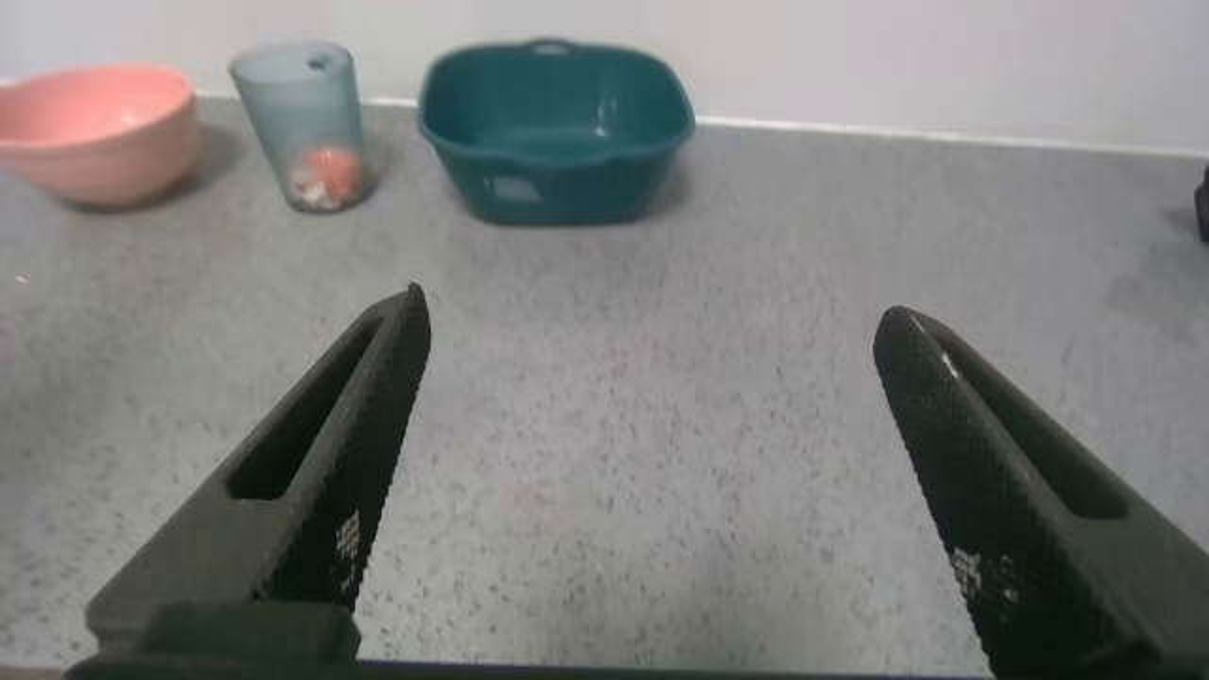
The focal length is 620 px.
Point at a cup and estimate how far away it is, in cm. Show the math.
Pixel: (312, 131)
Opposite edges: (288, 44), (314, 212)
Size in the image = sqrt((314 - 288)^2 + (212 - 44)^2) = 170 px
Real size: about 13.0 cm
Distance = focal length * real size / size in the image = 620 * 13.0 / 170 = 47.4 cm
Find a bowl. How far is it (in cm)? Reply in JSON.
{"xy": [119, 150], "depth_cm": 44.0}
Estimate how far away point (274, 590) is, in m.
0.067
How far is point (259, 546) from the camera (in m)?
0.069
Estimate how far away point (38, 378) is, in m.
0.363
